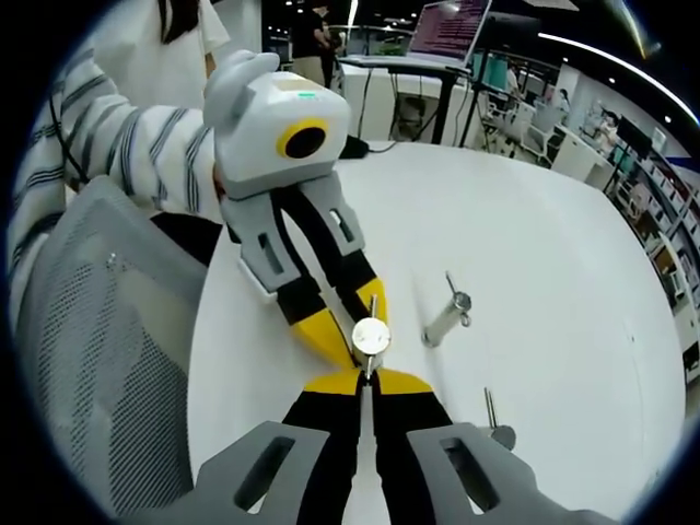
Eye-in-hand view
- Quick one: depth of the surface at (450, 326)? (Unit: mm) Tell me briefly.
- In this image, the depth of the surface at (450, 326) is roughly 143 mm.
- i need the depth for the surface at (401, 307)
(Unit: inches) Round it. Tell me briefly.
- In this image, the depth of the surface at (401, 307) is roughly 8 in.
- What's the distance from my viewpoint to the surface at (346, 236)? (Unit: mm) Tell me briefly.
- Along the camera's viewing axis, the surface at (346, 236) is 157 mm out.
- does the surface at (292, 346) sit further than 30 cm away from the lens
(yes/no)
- No.
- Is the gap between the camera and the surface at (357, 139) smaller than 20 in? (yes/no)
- Yes.
